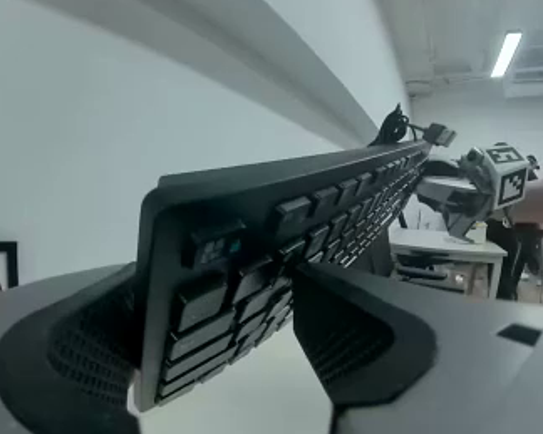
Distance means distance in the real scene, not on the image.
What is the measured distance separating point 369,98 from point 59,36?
4.346 ft

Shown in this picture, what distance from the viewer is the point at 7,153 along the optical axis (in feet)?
0.744

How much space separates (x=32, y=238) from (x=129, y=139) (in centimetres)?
23.2

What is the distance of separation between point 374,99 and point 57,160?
1480 mm

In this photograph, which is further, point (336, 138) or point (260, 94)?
point (336, 138)

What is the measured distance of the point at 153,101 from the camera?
41.1 cm

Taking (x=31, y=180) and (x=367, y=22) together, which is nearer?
(x=31, y=180)

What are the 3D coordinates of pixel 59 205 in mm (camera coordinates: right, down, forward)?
(-318, 2, 308)

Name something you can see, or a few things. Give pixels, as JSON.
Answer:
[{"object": "keyboard", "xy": [272, 235]}]

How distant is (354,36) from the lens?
96.0 centimetres

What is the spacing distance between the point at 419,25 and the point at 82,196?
11.418 ft

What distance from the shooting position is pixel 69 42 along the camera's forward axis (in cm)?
25.1

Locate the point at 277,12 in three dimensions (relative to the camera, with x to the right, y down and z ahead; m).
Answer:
(0.032, -0.448, 0.445)

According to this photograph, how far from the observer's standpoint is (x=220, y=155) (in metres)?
0.591

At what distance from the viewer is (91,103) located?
313 mm

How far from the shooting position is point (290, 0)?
1.573 feet

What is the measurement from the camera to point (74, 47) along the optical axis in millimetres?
261

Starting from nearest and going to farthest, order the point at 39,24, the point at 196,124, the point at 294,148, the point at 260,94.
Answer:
the point at 39,24 < the point at 196,124 < the point at 260,94 < the point at 294,148
